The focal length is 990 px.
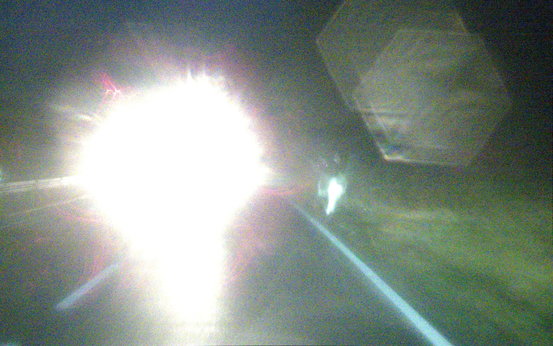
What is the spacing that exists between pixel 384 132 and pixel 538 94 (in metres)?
14.4

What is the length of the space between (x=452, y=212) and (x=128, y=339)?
453 inches

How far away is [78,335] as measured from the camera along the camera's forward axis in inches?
336

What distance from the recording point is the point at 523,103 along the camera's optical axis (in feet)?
80.6

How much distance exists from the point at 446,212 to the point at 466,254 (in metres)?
3.14

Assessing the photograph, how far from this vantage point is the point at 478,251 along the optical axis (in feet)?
48.8

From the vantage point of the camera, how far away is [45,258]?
1451 cm

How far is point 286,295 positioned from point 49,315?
2747mm

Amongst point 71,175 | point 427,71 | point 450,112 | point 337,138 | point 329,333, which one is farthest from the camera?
point 337,138

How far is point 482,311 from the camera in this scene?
9822mm

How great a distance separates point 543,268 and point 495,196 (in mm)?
6309

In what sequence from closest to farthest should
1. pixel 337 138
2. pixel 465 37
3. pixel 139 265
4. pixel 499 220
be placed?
pixel 139 265 < pixel 499 220 < pixel 465 37 < pixel 337 138

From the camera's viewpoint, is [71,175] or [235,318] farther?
[71,175]

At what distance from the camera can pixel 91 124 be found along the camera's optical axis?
50.7 m

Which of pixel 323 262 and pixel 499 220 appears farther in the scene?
pixel 499 220

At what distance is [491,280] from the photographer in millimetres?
12626

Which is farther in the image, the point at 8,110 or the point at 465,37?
the point at 8,110

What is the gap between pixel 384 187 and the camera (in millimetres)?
29041

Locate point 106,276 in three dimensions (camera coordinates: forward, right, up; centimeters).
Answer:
(1258, -215, -135)

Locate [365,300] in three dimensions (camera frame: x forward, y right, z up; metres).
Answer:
(10.74, 0.99, -1.42)

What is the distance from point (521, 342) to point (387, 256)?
6.51 meters

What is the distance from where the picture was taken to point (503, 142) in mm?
22226

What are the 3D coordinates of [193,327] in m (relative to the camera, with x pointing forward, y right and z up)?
(8.73, -0.72, -1.38)
